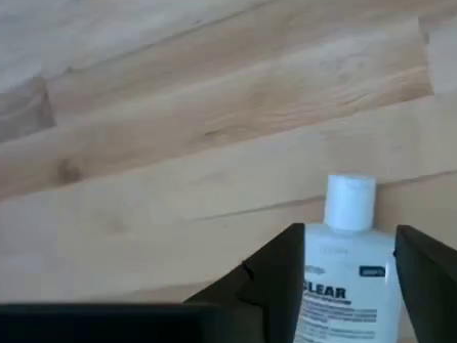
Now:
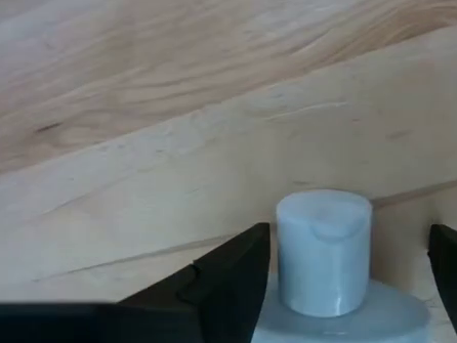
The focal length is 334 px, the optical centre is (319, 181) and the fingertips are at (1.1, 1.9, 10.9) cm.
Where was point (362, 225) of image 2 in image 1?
[370, 187]
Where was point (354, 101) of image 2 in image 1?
[375, 131]
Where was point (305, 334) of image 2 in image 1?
[335, 236]
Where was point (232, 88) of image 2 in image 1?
[313, 119]
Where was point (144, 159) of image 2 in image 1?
[261, 153]
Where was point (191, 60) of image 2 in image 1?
[295, 104]
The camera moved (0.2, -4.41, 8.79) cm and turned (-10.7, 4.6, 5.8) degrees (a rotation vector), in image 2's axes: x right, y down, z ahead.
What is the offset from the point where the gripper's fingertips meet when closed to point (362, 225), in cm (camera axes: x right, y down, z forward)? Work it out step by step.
Same point in image 1: (370, 187)
Lens distortion: small
Corrected for the turn = (370, 187) rotated by (10.7, -4.6, -5.8) degrees = (341, 120)
Disparity in y = 120 − 225 = -105 px
Pixels from centre = 120 − 181 = -61 px
Depth = (focal length × move down − pixels from centre × move ahead) / disparity = (334 × (-4.41) − (-61) × 8.79) / (-105) = (-1472.94 − (-536.19)) / (-105) = -936.75 / (-105) = 8.9 cm
Right of the camera = (x − centre x) × depth / focal length = (362 − 319) × 8.9 / 334 = 1.1 cm
Down from the camera = (y − centre y) × depth / focal length = (225 − 181) × 8.9 / 334 = 1.2 cm
Offset = (right, down, depth) − fingertips = (1.1, 1.2, 8.9) − (1.1, 1.9, 10.9) = (0.0, -0.7, -2.0) cm
Is that point where the fingertips would close? maybe
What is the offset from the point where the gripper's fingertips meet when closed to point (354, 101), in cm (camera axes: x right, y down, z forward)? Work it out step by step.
Same point in image 1: (375, 131)
Lens distortion: small
Corrected for the turn = (375, 131) rotated by (10.7, -4.6, -5.8) degrees = (341, 61)
Disparity in y = 61 − 101 = -40 px
Pixels from centre = 61 − 181 = -120 px
Depth = (focal length × move down − pixels from centre × move ahead) / disparity = (334 × (-4.41) − (-120) × 8.79) / (-40) = (-1472.94 − (-1054.8)) / (-40) = -418.14 / (-40) = 10.5 cm
Right of the camera = (x − centre x) × depth / focal length = (354 − 319) × 10.5 / 334 = 1.1 cm
Down from the camera = (y − centre y) × depth / focal length = (101 − 181) × 10.5 / 334 = -2.5 cm
Offset = (right, down, depth) − fingertips = (1.1, -2.5, 10.5) − (1.1, 1.9, 10.9) = (0.0, -4.4, -0.4) cm
Is that point where the fingertips would close? no
